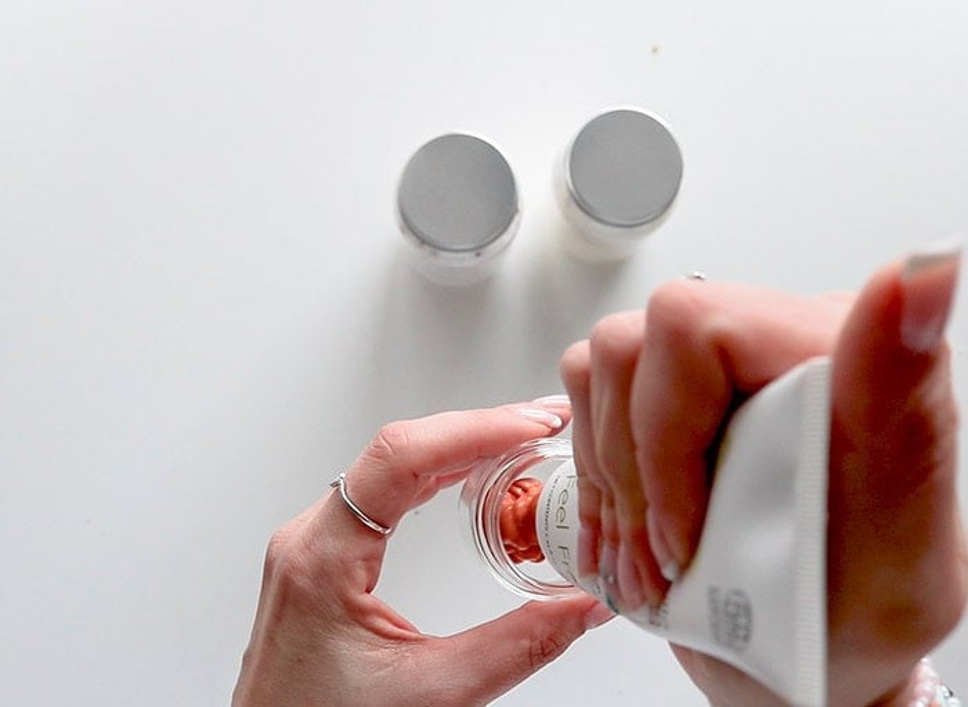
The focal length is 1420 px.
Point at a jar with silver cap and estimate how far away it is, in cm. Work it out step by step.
Location: (458, 208)
Opposite edges: (455, 284), (461, 133)
Apparent size = √((461 − 455)² + (284 − 133)²) = 151 px
True size ≈ 4.3 cm
Distance from the camera = focal length × true size / apparent size = 1420 × 4.3 / 151 = 40.4 cm
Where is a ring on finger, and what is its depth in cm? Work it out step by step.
Location: (357, 508)
Opposite edges: (333, 479), (383, 536)
Apparent size = √((383 − 333)² + (536 − 479)²) = 76 px
True size ≈ 2.1 cm
Distance from the camera = focal length × true size / apparent size = 1420 × 2.1 / 76 = 39.2 cm
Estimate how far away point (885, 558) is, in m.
0.268
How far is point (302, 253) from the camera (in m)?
0.442
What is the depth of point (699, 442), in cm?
27.6
